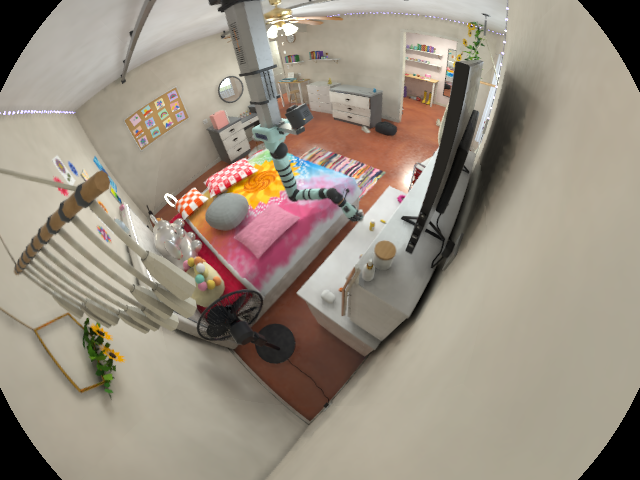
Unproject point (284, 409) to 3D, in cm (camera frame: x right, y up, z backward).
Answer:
(-27.2, -129.7, -124.7)

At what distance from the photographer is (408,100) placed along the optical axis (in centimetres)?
489.2

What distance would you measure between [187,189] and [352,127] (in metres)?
3.448

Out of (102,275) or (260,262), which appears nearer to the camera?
(102,275)

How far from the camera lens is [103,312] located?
19.9cm

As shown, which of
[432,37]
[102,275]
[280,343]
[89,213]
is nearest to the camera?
[102,275]

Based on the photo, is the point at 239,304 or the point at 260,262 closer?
the point at 239,304

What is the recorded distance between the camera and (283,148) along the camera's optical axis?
116.6 centimetres

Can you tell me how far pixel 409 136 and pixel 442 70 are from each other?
313.9cm

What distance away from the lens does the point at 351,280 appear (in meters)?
0.584

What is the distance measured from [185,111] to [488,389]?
413.6 centimetres

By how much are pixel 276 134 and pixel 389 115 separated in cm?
402.8

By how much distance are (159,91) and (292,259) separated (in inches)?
133.02

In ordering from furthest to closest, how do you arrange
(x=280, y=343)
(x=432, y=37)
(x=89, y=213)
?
(x=432, y=37) → (x=280, y=343) → (x=89, y=213)

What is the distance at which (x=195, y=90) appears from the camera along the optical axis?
2.530 meters

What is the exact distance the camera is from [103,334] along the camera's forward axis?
1.176 ft

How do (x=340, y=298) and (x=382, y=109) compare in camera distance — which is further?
(x=382, y=109)

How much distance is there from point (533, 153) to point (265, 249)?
1.622m

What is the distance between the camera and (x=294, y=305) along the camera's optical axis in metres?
1.928

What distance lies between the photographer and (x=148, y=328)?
249 millimetres

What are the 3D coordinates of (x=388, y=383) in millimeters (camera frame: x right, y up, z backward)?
(123, -258, -308)

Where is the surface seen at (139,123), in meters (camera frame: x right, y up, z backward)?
(-2.792, 1.802, -2.078)

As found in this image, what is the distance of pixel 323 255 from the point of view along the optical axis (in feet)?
7.268
